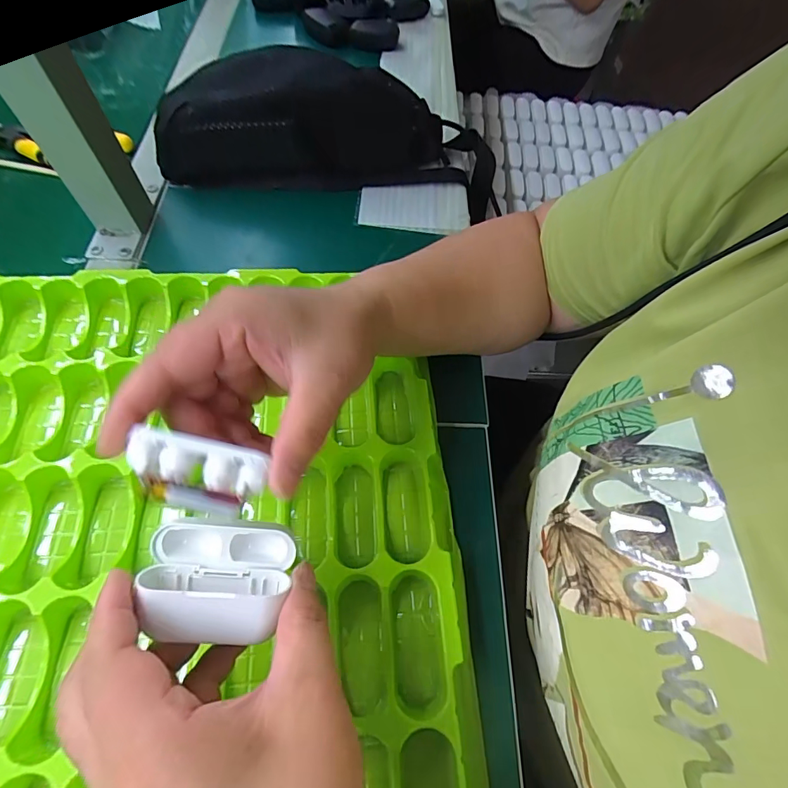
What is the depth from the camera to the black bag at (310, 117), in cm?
45.6
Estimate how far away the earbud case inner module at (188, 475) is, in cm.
19.1
